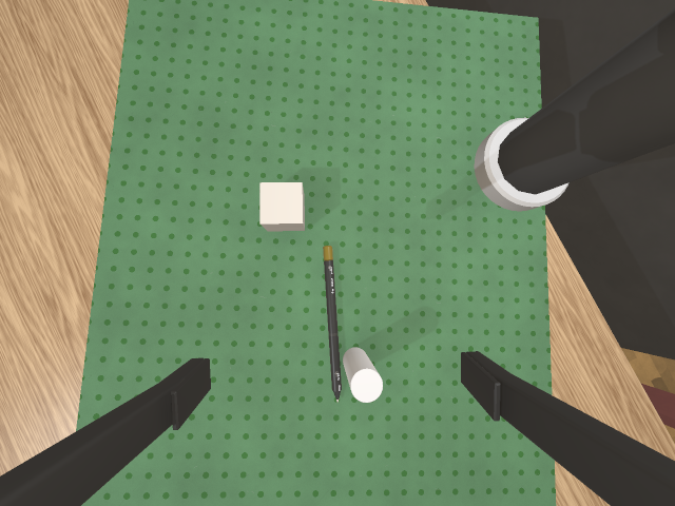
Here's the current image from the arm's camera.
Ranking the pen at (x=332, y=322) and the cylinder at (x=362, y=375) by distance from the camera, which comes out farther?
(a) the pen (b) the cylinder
a
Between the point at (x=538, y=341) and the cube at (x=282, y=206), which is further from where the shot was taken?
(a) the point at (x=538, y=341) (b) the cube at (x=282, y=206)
a
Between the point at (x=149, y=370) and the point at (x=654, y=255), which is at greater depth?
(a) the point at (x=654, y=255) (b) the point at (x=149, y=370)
a
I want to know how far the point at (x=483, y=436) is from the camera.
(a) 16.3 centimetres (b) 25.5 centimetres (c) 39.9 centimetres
b
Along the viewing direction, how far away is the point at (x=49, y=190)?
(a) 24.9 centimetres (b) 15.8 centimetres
a
